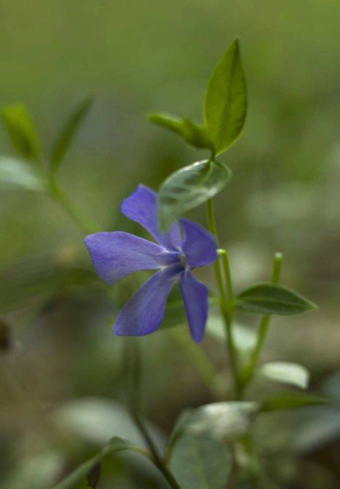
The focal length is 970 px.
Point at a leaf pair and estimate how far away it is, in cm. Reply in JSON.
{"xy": [216, 107], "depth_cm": 18.5}
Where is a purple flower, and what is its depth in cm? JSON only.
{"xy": [155, 257], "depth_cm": 19.2}
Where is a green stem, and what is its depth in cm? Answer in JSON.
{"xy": [225, 299], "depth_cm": 19.8}
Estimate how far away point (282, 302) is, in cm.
18.7
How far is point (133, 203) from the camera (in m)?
0.182
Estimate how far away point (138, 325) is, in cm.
18.1
